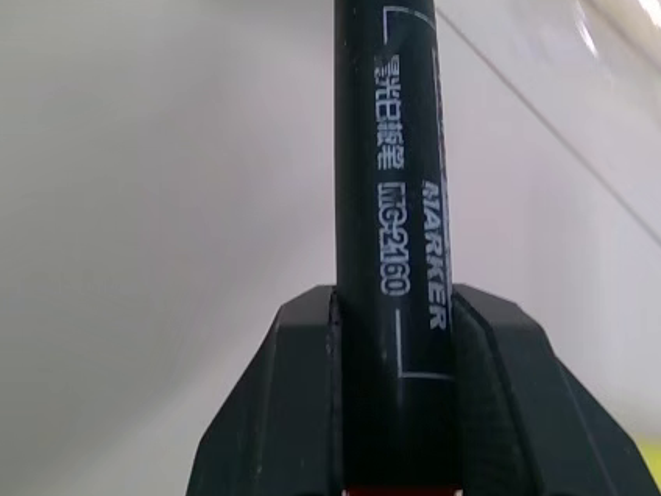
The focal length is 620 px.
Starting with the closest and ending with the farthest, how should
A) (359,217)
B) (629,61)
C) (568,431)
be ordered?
(568,431), (359,217), (629,61)

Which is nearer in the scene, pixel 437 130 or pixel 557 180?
pixel 437 130

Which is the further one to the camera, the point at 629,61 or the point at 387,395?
the point at 629,61

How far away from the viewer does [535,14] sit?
30.4 cm

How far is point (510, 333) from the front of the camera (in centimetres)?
7.5

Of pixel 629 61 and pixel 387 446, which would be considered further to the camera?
pixel 629 61

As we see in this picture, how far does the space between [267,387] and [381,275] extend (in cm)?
2.7

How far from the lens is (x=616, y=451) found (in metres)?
0.062

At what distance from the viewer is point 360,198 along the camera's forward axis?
92mm

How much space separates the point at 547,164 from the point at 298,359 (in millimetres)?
205

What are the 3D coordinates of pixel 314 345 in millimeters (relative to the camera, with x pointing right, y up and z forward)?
(-2, -12, 74)

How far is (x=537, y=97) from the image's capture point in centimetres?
27.0

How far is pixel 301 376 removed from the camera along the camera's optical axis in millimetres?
68

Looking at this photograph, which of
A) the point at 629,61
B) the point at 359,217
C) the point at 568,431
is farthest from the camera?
the point at 629,61

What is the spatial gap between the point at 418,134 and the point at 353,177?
0.012 meters

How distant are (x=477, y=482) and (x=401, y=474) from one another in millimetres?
10

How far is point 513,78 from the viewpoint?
0.267m

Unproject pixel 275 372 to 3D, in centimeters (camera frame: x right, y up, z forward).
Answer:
(-0.6, -1.4, 6.9)

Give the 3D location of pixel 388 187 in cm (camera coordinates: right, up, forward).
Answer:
(0.9, 0.9, 9.1)

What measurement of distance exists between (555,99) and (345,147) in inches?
8.33

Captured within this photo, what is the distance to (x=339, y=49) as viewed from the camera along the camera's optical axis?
105 millimetres

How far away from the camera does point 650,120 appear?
31.5 centimetres

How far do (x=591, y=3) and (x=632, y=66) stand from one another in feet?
0.132
